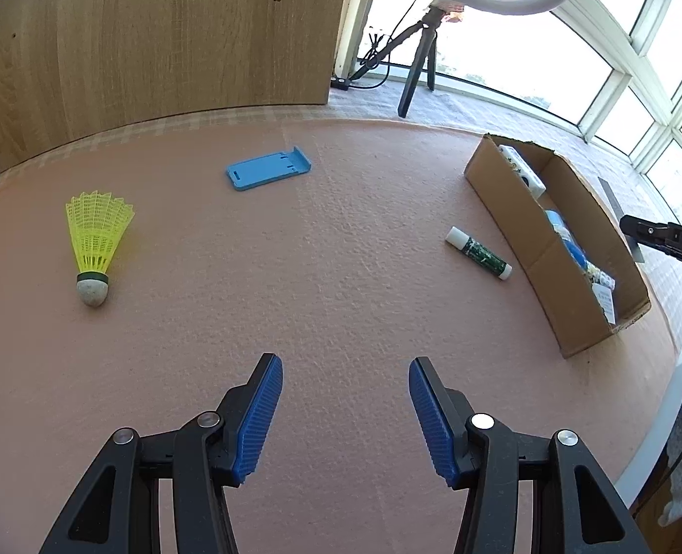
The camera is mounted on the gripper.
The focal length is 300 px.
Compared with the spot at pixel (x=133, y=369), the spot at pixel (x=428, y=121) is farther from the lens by 26 cm.
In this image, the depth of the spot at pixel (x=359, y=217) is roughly 27 cm.
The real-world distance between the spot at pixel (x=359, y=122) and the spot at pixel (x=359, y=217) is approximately 18 cm.
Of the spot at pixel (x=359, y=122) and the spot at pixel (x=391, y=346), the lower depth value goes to the spot at pixel (x=391, y=346).
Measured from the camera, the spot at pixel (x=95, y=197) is 16 cm away.
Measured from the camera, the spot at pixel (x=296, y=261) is 23 cm away.
